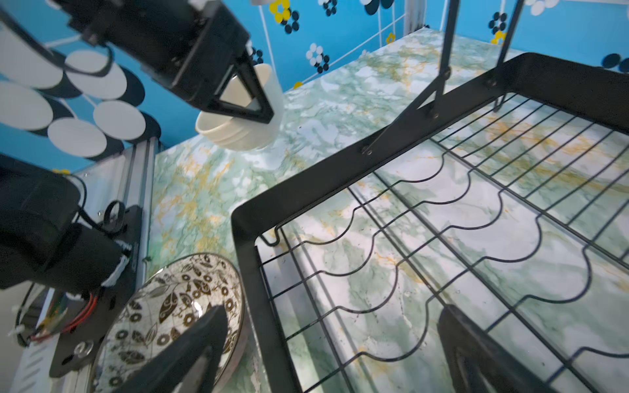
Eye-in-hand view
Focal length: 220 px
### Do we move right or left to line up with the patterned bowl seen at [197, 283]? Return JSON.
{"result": "left"}

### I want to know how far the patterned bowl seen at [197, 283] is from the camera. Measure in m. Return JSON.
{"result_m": 0.219}

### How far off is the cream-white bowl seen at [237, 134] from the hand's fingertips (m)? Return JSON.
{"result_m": 0.220}

